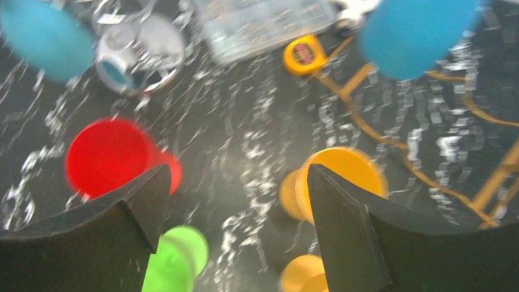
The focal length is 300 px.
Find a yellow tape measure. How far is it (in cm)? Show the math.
Position in the image: (304, 55)
Edge pixels: (285, 65), (322, 47)
Apparent size = √((322 − 285)² + (65 − 47)²) = 41 px
Actual size ≈ 7.0 cm
Distance from the camera = focal length × actual size / apparent size = 300 × 7.0 / 41 = 51.2 cm
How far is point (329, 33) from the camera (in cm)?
51.0
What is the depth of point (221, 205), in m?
0.449
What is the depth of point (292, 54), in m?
0.482
